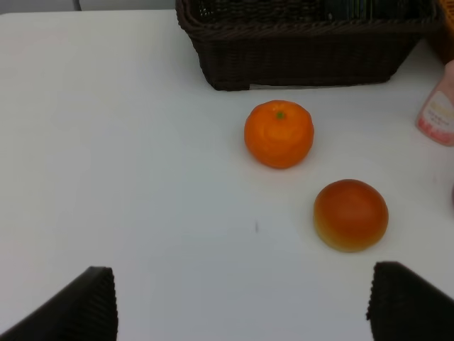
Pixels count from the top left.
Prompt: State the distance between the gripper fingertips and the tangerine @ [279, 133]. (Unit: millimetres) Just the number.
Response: 299

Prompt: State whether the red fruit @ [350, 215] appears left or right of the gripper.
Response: right

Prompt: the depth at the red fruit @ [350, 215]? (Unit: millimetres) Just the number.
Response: 355

